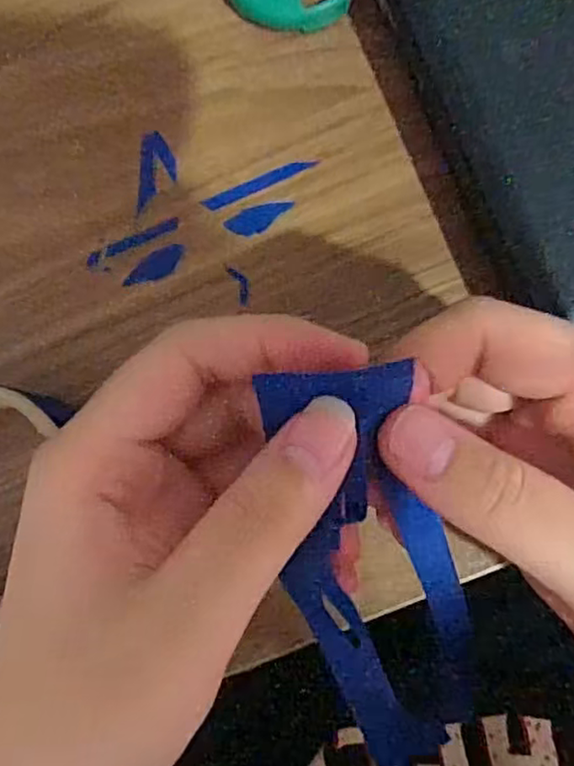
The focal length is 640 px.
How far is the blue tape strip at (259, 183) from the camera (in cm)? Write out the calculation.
Opposite edges: (205, 207), (314, 160)
Physical size ≈ 4.8 cm
Size in pixels = √((314 - 205)² + (207 - 160)²) = 119 px
Distance = focal length · physical size / size in pixels = 640 · 4.8 / 119 = 25.8 cm
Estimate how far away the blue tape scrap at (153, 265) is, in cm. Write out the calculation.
Opposite edges: (123, 281), (184, 253)
Physical size ≈ 2.7 cm
Size in pixels = √((184 - 123)² + (281 - 253)²) = 67 px
Distance = focal length · physical size / size in pixels = 640 · 2.7 / 67 = 25.8 cm
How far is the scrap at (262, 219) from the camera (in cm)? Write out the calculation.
Opposite edges: (223, 224), (292, 206)
Physical size ≈ 2.9 cm
Size in pixels = √((292 - 223)² + (224 - 206)²) = 71 px
Distance = focal length · physical size / size in pixels = 640 · 2.9 / 71 = 26.1 cm
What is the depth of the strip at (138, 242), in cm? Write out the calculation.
Opposite edges: (87, 262), (178, 221)
Physical size ≈ 4.1 cm
Size in pixels = √((178 - 87)² + (262 - 221)²) = 100 px
Distance = focal length · physical size / size in pixels = 640 · 4.1 / 100 = 26.2 cm
